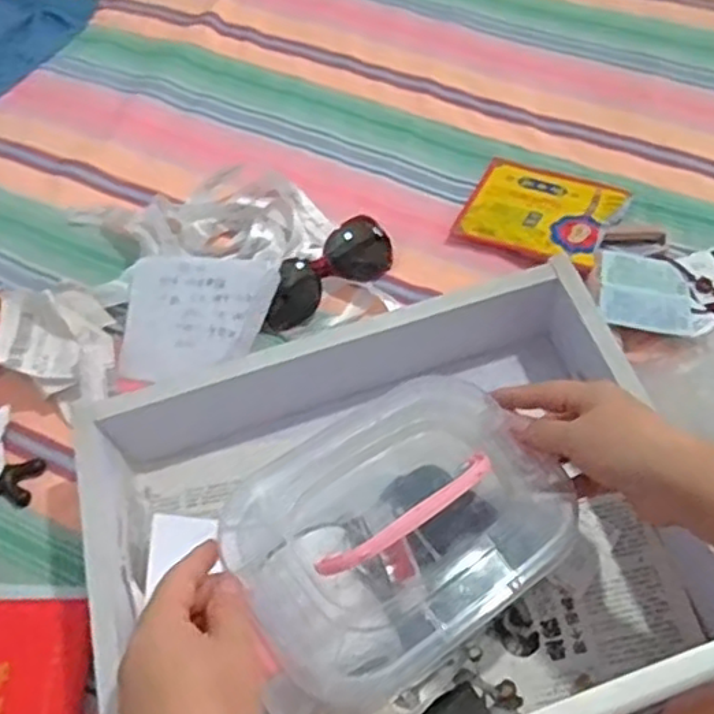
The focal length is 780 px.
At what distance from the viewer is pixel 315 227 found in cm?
73.4

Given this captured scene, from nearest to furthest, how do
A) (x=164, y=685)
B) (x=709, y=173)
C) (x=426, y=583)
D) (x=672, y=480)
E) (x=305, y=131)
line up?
1. (x=164, y=685)
2. (x=672, y=480)
3. (x=426, y=583)
4. (x=709, y=173)
5. (x=305, y=131)

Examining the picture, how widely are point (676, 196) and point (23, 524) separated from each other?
62.4 centimetres

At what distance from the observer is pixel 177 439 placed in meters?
0.596

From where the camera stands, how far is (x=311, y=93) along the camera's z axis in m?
0.834

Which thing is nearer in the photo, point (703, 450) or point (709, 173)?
point (703, 450)

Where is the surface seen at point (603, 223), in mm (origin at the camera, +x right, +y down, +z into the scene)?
(229, -123, 695)

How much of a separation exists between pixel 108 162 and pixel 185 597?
534 millimetres

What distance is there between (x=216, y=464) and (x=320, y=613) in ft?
0.630

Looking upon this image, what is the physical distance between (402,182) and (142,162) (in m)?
0.259

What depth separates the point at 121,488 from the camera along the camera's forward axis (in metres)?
0.577

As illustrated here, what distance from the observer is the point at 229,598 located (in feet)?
1.371

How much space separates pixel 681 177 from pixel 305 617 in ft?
1.751

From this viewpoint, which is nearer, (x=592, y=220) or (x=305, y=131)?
(x=592, y=220)

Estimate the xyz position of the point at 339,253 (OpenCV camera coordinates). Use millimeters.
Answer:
(-13, -98, 739)

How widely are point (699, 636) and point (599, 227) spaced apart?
0.359m

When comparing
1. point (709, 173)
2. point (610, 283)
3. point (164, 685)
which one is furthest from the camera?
point (709, 173)

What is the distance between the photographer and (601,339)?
1.768ft

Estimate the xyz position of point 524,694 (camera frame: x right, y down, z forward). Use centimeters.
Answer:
(11.0, 21.7, 49.9)

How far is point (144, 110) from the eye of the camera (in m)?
0.849

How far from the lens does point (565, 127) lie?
2.550 ft

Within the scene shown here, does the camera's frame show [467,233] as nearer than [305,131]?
Yes

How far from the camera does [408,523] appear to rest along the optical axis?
42.0 centimetres
